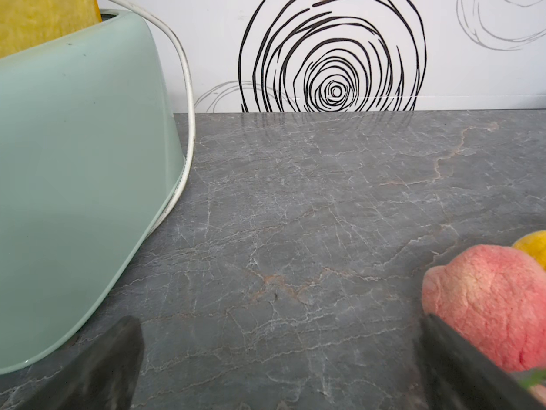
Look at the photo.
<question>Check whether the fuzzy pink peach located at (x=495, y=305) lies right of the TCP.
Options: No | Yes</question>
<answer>Yes</answer>
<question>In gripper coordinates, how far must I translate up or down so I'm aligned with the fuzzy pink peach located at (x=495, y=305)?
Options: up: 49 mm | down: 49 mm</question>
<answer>down: 49 mm</answer>
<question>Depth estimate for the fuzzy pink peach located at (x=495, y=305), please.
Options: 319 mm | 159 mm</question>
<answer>159 mm</answer>
